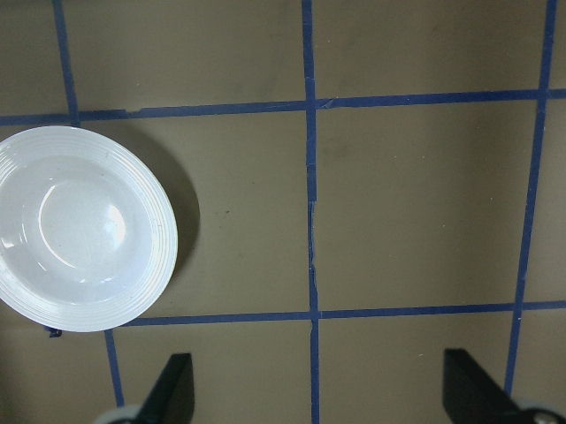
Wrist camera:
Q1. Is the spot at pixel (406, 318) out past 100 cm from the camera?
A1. Nope.

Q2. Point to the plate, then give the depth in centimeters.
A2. (84, 228), 44.7 cm

